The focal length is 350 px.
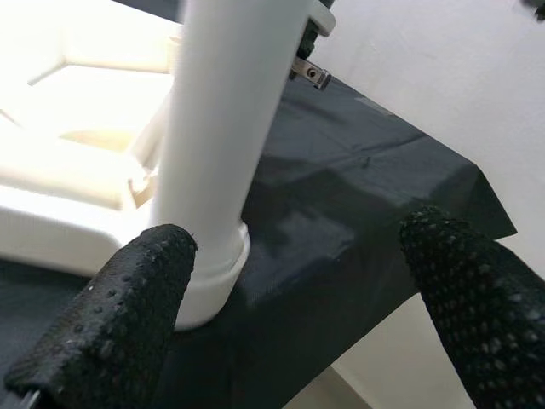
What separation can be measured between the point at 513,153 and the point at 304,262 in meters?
0.490

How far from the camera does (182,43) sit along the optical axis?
5.08 inches

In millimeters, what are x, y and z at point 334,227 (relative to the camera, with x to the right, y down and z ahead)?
(55, 22, 319)

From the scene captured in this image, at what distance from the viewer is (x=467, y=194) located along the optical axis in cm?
52.9

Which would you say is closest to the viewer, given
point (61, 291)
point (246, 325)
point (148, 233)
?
point (148, 233)

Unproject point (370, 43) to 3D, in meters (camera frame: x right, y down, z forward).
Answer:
(0.188, -0.312, 0.670)

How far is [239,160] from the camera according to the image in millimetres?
152

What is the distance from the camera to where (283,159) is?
1.220 ft

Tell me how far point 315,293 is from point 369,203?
5.27 inches

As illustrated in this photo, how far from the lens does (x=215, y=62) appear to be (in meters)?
0.127

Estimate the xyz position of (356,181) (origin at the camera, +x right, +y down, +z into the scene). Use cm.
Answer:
(9.3, -2.6, 39.2)

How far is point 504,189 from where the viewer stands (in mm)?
585

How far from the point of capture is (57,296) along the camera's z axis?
0.176 m

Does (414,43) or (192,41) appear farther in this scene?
(414,43)

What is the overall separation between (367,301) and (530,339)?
29.8cm

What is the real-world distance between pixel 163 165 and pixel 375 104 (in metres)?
0.550

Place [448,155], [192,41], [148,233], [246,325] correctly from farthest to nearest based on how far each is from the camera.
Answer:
1. [448,155]
2. [246,325]
3. [192,41]
4. [148,233]

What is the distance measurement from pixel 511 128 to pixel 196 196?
23.61 inches

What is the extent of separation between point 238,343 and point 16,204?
0.146m

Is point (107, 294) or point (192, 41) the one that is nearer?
point (107, 294)

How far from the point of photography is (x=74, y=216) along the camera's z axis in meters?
0.167

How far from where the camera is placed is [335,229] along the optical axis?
318mm

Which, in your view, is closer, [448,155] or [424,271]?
[424,271]
